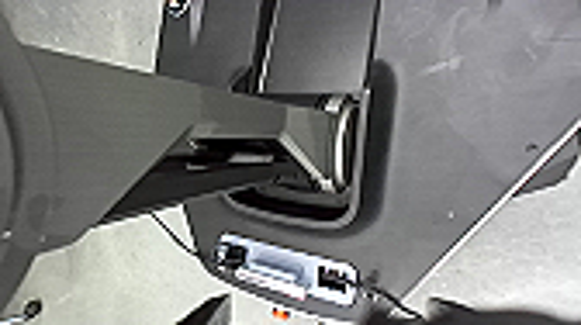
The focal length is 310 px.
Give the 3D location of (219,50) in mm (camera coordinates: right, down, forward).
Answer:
(-120, -193, 536)

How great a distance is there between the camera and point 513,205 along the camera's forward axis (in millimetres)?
585

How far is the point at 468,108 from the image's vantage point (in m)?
0.357

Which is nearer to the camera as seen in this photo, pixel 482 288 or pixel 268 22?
pixel 268 22

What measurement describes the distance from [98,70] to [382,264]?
35.9 cm

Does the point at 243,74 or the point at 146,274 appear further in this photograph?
the point at 146,274

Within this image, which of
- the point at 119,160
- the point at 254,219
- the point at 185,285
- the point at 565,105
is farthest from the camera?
the point at 185,285

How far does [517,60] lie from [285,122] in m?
0.270

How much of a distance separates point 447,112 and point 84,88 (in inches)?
14.12

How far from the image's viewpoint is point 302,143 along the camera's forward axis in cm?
31.6

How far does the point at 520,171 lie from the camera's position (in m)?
0.332

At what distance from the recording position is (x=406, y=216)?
374 mm

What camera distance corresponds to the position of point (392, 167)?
382 mm

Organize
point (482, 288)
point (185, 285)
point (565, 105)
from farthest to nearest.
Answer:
point (185, 285)
point (482, 288)
point (565, 105)

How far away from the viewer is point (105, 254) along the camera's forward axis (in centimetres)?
119.0

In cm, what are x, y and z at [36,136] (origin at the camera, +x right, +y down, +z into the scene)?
(-9.1, -0.9, 11.1)

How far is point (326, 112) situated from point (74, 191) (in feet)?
0.860

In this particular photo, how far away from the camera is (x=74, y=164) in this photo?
129 millimetres

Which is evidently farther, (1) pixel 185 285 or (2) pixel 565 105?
(1) pixel 185 285

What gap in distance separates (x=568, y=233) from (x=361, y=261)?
1.399 feet

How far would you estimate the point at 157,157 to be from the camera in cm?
16.6

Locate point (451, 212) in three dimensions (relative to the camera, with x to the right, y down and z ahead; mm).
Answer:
(184, 58, 357)

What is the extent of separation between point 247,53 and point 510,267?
0.619m
